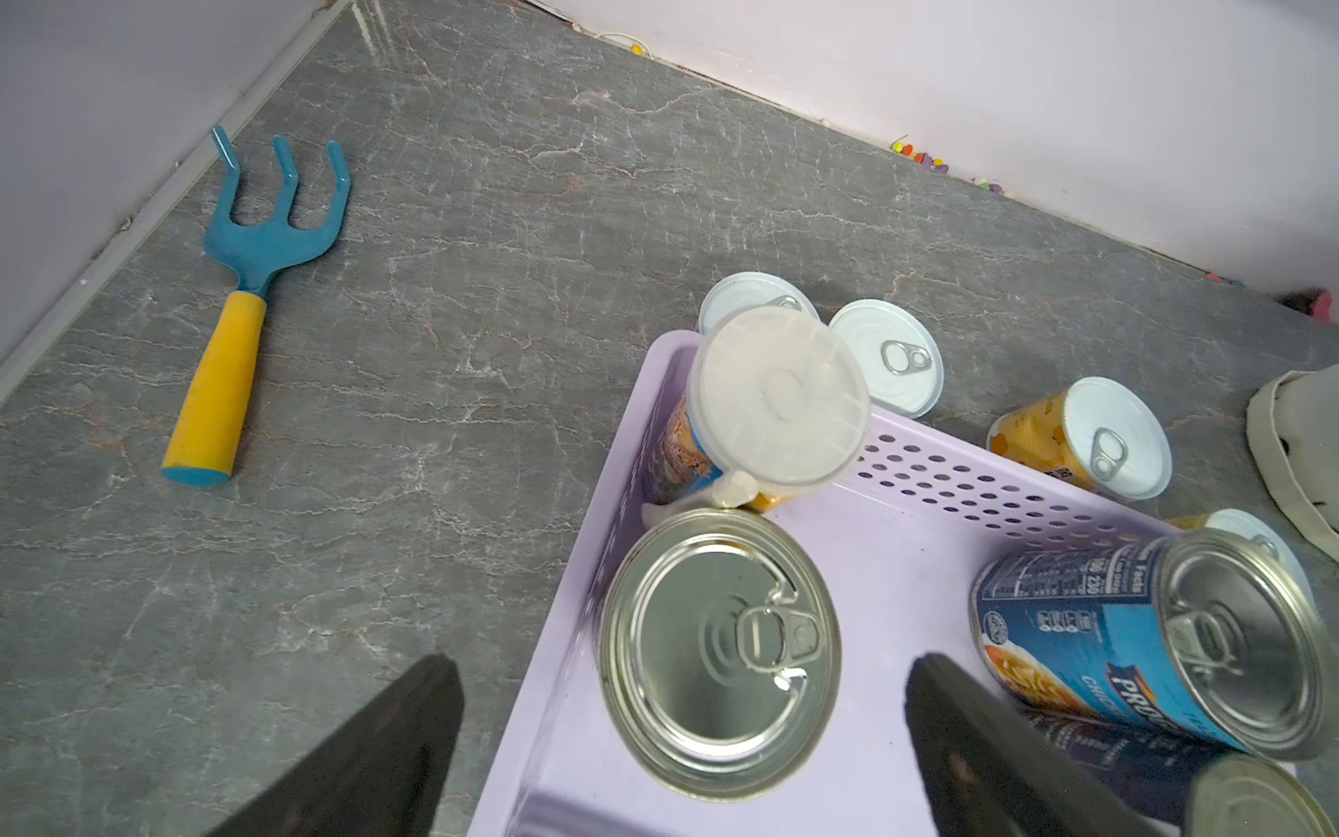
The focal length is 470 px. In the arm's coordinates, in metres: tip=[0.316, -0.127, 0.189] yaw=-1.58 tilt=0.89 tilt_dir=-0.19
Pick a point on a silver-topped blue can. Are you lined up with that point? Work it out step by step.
Silver-topped blue can: pixel (720, 651)
Spot straight below the gripper: (639, 660)
Offset right in the picture ~ 0.026 m
Offset up in the picture ~ 0.001 m
Picture right, in the arm's axes = (cos(yaw), sin(yaw)) = (cos(-1.58), sin(-1.58)) = (-0.009, -1.000)
Picture up, in the arm's axes = (-sin(yaw), cos(yaw)) = (1.000, -0.009)
Move = offset right * picture right + offset up * picture up = 0.026 * (-0.009, -1.000) + 0.001 * (1.000, -0.009) = (0.001, -0.026) m
Goal = tip + move = (0.316, -0.127) + (0.001, -0.026) = (0.317, -0.153) m
Length of the move = sqrt(0.001**2 + (-0.026)**2) = 0.026 m
Lined up (within 0.02 m)? 0.026 >= 0.02, so no
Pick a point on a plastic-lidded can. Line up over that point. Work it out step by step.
Plastic-lidded can: pixel (778, 406)
Spot straight below the gripper: (639, 660)
Offset right in the picture ~ 0.042 m
Offset up in the picture ~ 0.072 m
Picture right, in the arm's axes = (cos(yaw), sin(yaw)) = (cos(-1.58), sin(-1.58)) = (-0.009, -1.000)
Picture up, in the arm's axes = (-sin(yaw), cos(yaw)) = (1.000, -0.009)
Move = offset right * picture right + offset up * picture up = 0.042 * (-0.009, -1.000) + 0.072 * (1.000, -0.009) = (0.072, -0.043) m
Goal = tip + move = (0.316, -0.127) + (0.072, -0.043) = (0.388, -0.170) m
Length of the move = sqrt(0.072**2 + (-0.043)**2) = 0.084 m
Lined up before the move (within 0.02 m)? 0.084 >= 0.02, so no
